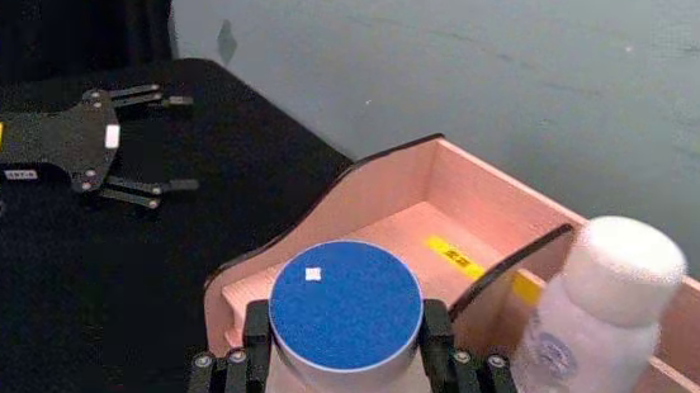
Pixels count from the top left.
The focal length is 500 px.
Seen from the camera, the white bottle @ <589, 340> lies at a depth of 18.4 cm.
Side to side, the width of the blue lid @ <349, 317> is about 4.4 cm.
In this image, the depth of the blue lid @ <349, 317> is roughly 14.4 cm.
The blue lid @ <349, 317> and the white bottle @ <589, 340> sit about 10.2 cm from each other.
